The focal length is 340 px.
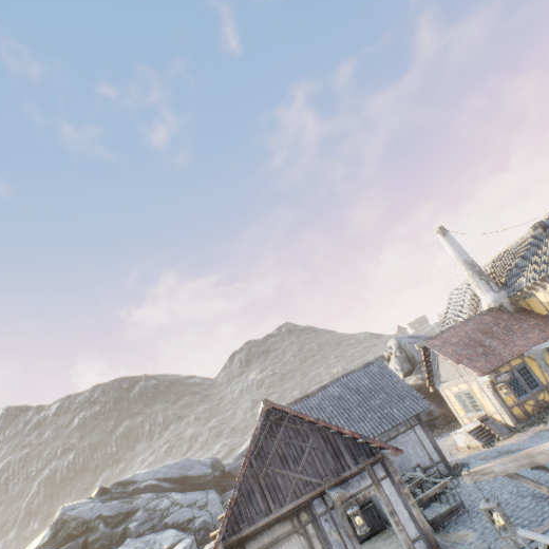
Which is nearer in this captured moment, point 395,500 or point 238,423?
point 395,500

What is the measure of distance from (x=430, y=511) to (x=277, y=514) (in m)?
6.67

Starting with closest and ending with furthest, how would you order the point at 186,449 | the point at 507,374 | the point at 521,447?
1. the point at 521,447
2. the point at 507,374
3. the point at 186,449

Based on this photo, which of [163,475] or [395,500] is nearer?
[395,500]

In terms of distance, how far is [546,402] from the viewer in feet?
56.6

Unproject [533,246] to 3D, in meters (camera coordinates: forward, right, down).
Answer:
(21.24, 15.69, -1.55)

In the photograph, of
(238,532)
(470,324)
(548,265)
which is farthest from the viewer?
(470,324)

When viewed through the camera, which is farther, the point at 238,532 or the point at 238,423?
the point at 238,423

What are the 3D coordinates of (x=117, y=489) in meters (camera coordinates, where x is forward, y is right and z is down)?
(24.98, -12.37, 17.01)

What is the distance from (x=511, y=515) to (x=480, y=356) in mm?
10107

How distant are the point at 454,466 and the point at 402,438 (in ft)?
9.07

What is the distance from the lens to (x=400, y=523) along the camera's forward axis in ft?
31.7

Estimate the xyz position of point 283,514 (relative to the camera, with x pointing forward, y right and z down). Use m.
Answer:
(9.51, 0.25, 7.16)

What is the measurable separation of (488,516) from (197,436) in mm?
78664

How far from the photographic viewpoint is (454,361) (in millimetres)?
18416

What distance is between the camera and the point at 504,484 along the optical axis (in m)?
11.8

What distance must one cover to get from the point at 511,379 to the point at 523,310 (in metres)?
5.93

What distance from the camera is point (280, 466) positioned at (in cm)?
993

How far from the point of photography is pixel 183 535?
56.6 ft

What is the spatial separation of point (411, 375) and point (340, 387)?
11.2 meters

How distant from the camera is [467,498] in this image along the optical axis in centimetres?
1202

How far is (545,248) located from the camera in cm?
1988

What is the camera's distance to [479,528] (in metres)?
9.84
